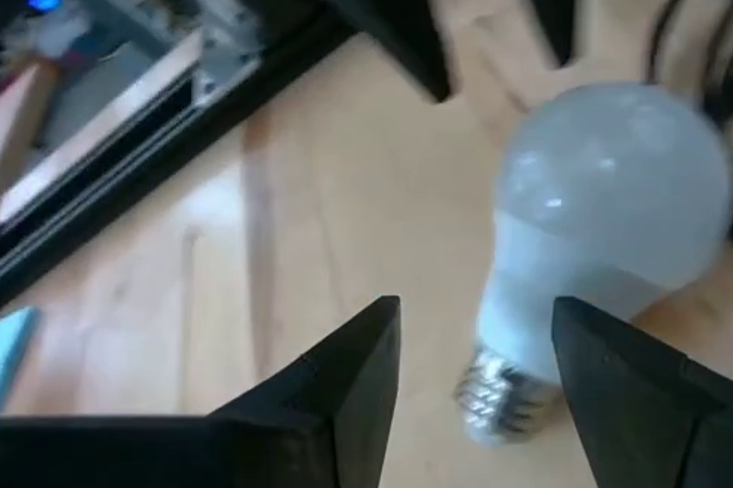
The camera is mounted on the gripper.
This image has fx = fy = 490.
Which gripper-frame move puts the fingers right at the bulb at (617, 182)? No need to be exact. Say it as you would aloud.
right three centimetres / up three centimetres / forward zero centimetres

